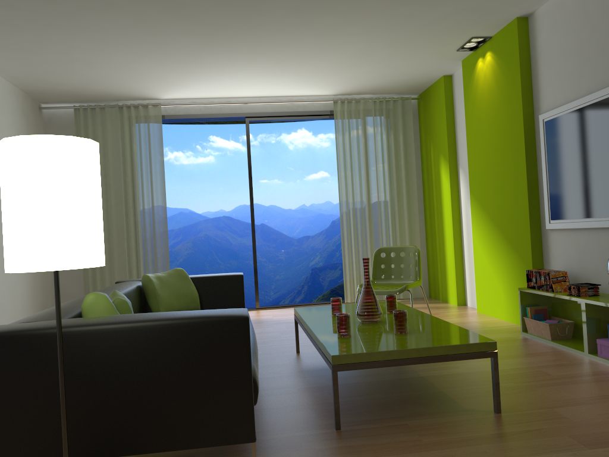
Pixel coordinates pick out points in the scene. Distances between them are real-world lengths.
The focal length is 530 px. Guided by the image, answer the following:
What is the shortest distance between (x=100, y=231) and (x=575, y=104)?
11.6 feet

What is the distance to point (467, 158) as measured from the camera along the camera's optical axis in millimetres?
5766

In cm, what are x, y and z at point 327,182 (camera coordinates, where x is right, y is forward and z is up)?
(57, 1284, 112)

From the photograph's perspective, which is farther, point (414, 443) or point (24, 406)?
point (414, 443)

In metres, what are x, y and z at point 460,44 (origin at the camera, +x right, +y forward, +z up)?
(1.48, 5.02, 1.75)

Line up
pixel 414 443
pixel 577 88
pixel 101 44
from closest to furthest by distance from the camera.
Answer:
pixel 414 443, pixel 577 88, pixel 101 44

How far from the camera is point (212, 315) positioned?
1980 mm

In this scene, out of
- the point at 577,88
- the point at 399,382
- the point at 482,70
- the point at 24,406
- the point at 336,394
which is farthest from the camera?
the point at 482,70

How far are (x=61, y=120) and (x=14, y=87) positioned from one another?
2.84 feet

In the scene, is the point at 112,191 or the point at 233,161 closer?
the point at 112,191

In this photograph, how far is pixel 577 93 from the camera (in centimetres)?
387

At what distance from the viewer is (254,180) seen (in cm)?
1282

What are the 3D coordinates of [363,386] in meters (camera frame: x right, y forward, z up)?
(0.35, 3.10, -0.93)

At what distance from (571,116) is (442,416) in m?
2.57

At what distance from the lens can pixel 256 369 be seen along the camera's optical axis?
2.40 m

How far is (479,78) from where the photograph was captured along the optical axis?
5.16 metres

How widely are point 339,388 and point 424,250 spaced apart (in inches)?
161

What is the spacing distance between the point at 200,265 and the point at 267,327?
7.51 metres

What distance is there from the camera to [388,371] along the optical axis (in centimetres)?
339

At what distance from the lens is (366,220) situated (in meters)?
6.68

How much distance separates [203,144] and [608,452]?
1152 cm

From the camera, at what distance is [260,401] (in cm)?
292

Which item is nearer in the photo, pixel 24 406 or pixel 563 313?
pixel 24 406
